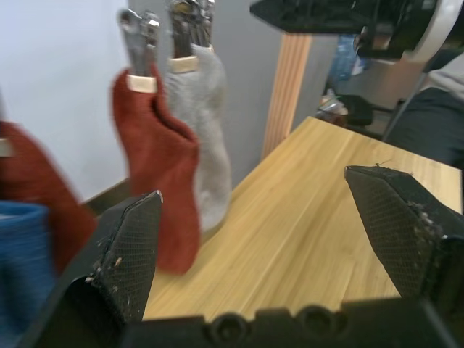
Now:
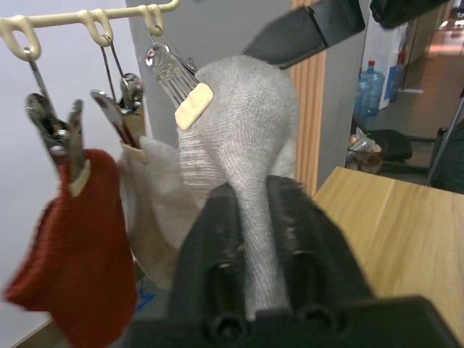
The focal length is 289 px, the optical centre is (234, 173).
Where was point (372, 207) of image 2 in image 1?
[332, 150]
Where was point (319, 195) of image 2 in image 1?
[292, 136]
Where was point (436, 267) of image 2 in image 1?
hidden
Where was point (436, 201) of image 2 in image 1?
[381, 152]
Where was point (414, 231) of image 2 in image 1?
hidden
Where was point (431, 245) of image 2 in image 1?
hidden
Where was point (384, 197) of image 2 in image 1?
[343, 144]
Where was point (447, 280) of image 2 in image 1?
hidden
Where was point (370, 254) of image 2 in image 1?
[325, 182]
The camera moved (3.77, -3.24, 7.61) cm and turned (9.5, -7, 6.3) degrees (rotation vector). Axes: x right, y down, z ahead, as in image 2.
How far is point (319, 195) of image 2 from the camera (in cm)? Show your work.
In image 1: (292, 136)
Lens distortion: small
Without the rotation = (292, 136) rotated by (-9.5, 7, -6.3) degrees = (327, 175)
Shift in y = 175 - 195 = -20 px
Pixels from centre = 175 - 173 = 2 px
Depth = (focal length * move down - pixels from centre * move ahead) / shift = (289 * (-3.24) - 2 * 7.61) / (-20) = (-936.36 - 15.22) / (-20) = -951.58 / (-20) = 47.6 cm
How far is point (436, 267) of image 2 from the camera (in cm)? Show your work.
In image 1: hidden, so can't triangulate
Depth ~ 34.2 cm
